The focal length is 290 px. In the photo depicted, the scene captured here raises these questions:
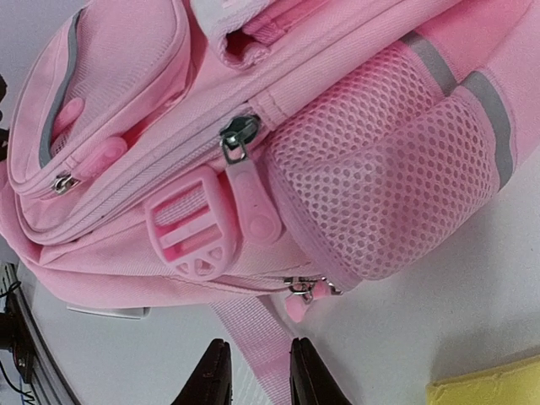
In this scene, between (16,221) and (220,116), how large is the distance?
0.159 metres

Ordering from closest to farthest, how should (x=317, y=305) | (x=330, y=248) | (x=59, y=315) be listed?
(x=330, y=248) < (x=317, y=305) < (x=59, y=315)

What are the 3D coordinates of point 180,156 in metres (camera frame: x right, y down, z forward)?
(-0.028, -0.016, 0.096)

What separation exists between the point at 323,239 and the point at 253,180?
0.028 metres

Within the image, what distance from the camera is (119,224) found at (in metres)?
0.114

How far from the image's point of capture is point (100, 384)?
20.4 cm

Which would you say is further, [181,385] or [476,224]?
[181,385]

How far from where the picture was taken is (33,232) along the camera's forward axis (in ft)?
0.427

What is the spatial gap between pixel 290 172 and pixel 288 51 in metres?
0.037

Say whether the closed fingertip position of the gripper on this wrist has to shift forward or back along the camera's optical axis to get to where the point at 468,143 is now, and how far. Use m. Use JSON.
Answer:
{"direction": "back", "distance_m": 0.027}

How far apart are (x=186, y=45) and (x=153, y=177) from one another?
0.058 meters

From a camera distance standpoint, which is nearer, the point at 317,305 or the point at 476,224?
the point at 476,224

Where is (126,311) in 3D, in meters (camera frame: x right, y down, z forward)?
(-0.110, 0.088, 0.206)

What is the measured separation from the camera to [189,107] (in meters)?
0.093

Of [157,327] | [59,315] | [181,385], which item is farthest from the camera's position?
[59,315]

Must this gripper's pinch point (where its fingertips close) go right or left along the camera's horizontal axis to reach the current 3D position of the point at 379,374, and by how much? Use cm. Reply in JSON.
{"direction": "right", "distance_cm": 5.0}

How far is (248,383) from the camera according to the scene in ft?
0.459

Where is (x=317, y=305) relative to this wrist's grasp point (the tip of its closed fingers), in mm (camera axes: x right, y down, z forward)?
(24, 0, 44)

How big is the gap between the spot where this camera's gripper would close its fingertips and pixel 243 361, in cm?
6.5

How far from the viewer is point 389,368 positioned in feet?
0.356

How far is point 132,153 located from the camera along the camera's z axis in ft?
0.329

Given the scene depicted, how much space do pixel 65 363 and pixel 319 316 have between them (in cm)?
31.0

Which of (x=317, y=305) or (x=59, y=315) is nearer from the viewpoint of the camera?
(x=317, y=305)

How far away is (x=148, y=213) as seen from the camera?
103mm

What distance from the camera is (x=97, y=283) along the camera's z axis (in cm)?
12.5

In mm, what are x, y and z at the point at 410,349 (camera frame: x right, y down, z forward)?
(65, 65, 107)

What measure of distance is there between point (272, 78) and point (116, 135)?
0.072m
